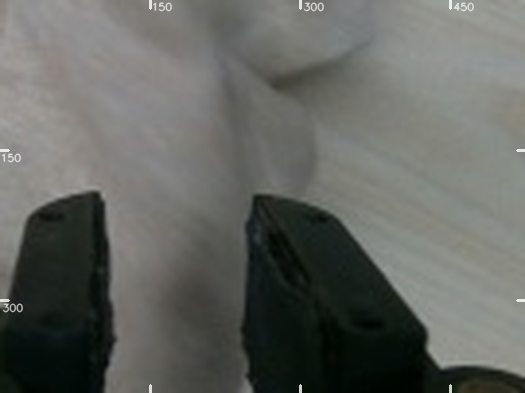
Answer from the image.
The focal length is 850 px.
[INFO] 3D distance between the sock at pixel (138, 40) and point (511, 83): 75 millimeters.
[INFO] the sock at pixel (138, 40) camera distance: 158 millimeters.
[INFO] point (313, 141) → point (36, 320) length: 107 millimeters.
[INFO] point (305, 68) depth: 173 millimeters.
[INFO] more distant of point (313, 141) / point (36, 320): Point (313, 141).
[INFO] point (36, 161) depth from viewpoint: 168 millimeters.
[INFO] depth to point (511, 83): 180 millimeters.
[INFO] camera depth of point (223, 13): 166 millimeters.
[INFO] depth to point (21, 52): 164 millimeters.
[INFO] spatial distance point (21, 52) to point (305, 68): 56 millimeters.
